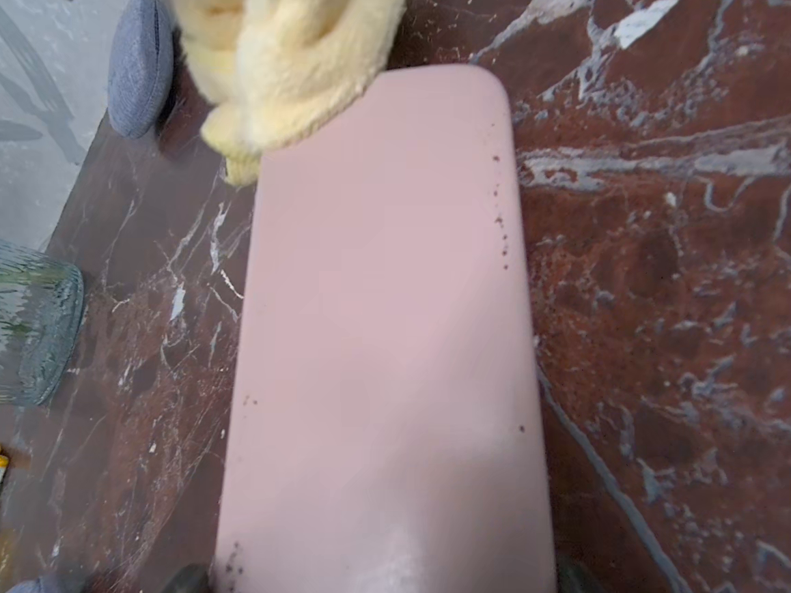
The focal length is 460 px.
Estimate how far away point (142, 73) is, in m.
0.344
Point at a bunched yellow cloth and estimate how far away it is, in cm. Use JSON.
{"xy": [288, 28], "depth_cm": 12.3}
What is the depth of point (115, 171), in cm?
43.2
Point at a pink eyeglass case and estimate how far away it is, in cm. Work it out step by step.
Pixel: (387, 381)
Opposite edges: (232, 402), (539, 402)
Span in pixels = 539 - 232 = 307 px
True span ≈ 6.5 cm
Distance from the camera = focal length × true span / span in pixels = 460 × 6.5 / 307 = 9.7 cm
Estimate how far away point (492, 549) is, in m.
0.084
